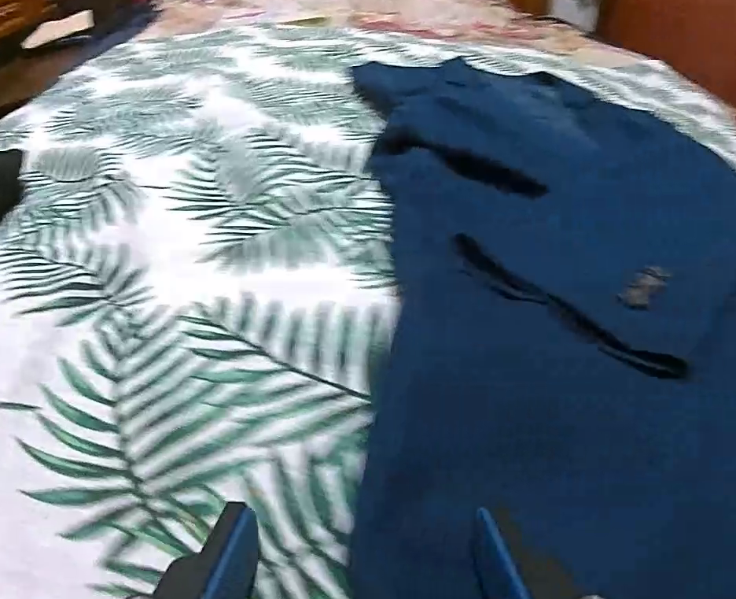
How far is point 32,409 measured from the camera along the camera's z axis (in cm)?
14.0

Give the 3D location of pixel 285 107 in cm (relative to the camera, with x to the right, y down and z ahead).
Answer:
(-7.7, -18.5, 43.0)

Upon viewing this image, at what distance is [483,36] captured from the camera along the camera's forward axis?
1.032m

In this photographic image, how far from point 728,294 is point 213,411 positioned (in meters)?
0.295

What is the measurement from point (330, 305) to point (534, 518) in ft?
0.415

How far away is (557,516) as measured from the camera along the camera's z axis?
0.401 feet

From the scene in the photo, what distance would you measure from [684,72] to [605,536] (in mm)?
1594

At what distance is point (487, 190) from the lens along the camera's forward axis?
1.032ft

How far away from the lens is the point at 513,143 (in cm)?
36.7

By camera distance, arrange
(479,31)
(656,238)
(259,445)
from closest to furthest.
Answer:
(259,445) < (656,238) < (479,31)

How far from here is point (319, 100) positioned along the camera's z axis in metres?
0.459

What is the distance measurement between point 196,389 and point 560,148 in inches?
15.09

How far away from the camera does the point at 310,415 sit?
15.6 centimetres

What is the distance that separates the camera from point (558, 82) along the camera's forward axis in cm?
59.8

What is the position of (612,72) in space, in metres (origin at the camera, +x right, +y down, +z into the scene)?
(0.544, -0.545, 0.916)

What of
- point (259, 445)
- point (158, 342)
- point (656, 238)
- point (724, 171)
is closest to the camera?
point (259, 445)

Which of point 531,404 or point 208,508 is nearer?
point 208,508

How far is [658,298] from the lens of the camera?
22.6 cm

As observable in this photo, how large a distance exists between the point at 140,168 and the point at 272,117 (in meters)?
0.126

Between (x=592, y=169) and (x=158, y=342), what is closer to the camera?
(x=158, y=342)

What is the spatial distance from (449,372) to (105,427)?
12.0 cm

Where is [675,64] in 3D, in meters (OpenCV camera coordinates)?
(0.952, -0.802, 1.183)

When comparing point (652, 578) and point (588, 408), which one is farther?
point (588, 408)
